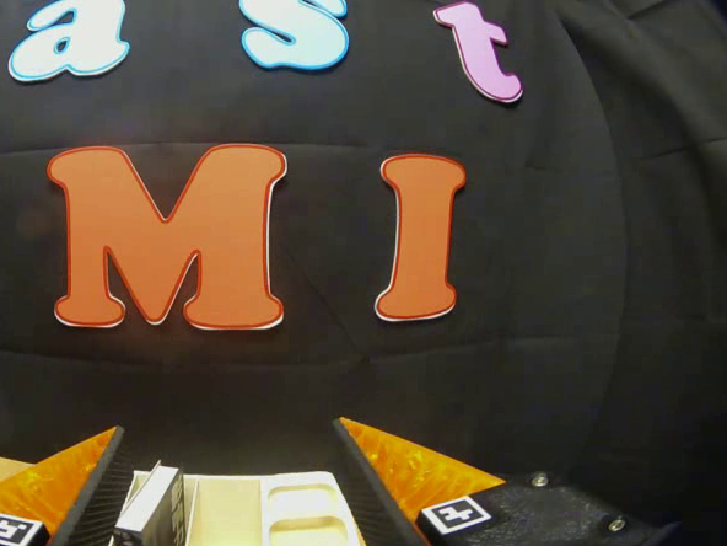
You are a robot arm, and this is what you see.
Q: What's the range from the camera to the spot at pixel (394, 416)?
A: About 27.6 inches
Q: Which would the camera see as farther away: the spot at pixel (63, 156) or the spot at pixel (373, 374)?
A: The spot at pixel (373, 374)
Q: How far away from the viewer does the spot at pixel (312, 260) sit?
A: About 23.0 inches
